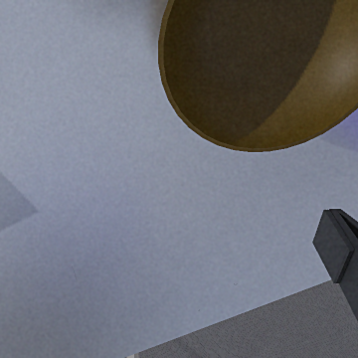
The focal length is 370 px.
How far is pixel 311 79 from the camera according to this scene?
0.858 feet

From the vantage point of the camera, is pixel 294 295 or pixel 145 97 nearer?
pixel 145 97

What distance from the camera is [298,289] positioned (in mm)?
419

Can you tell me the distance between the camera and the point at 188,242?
35.9 centimetres

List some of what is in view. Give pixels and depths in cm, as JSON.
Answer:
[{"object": "bowl", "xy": [274, 66], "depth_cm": 26.2}]

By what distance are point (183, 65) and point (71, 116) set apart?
91mm

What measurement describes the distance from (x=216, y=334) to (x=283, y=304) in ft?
1.300

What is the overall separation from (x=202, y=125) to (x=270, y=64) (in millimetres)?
65

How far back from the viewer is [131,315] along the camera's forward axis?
419mm

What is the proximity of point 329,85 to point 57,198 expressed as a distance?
0.224 meters

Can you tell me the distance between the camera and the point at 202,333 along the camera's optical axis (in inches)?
79.17

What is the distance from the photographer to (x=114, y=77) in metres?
0.256

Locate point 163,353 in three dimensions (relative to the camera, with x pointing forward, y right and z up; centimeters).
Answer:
(209.5, -8.9, -97.5)

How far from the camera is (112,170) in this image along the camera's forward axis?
0.990 feet

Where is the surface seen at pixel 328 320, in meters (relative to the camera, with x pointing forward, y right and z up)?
(2.041, 0.776, -0.741)

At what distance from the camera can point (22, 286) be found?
14.71 inches

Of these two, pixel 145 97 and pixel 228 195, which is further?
pixel 228 195
